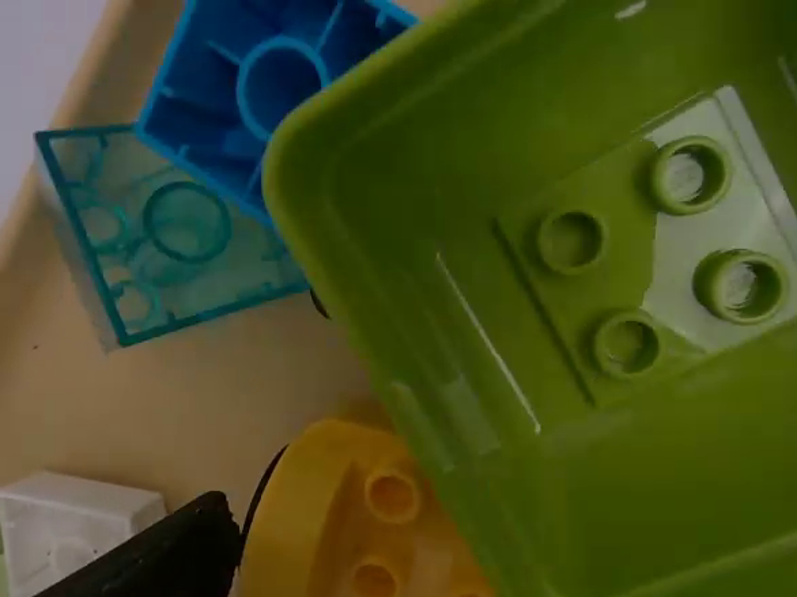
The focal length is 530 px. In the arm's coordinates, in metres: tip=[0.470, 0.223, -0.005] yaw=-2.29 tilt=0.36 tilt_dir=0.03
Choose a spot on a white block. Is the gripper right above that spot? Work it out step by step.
White block: at (82, 522)
Spot straight below the gripper: (449, 524)
Offset right in the picture ≈ -0.076 m
Offset up in the picture ≈ -0.006 m
Picture right, in the arm's axes = (cos(yaw), sin(yaw)) = (cos(-2.29), sin(-2.29)) = (-0.659, -0.752)
Picture up, in the arm's axes = (-sin(yaw), cos(yaw)) = (0.752, -0.659)
Move = offset right × picture right + offset up × picture up = -0.076 × (-0.659, -0.752) + (-0.006) × (0.752, -0.659) = (0.046, 0.061) m
Target = tip + move = (0.470, 0.223) + (0.046, 0.061) = (0.516, 0.284) m
Length of the move = √(0.046² + 0.061²) = 0.076 m
Lined up (within 0.02 m)? 0.076 ≥ 0.02, so no
